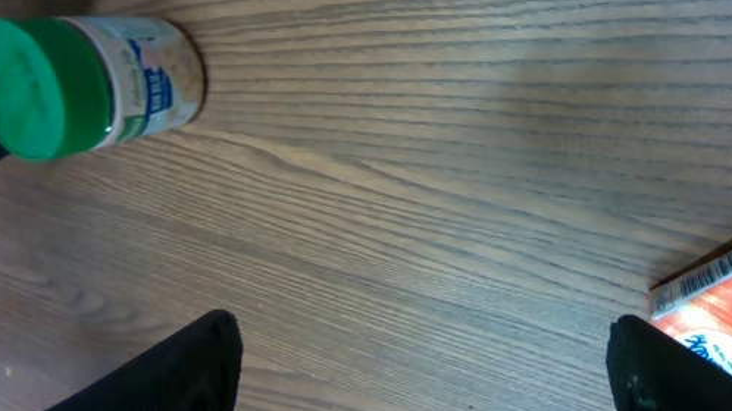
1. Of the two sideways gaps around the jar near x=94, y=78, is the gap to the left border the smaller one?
yes
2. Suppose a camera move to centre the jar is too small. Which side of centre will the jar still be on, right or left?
left
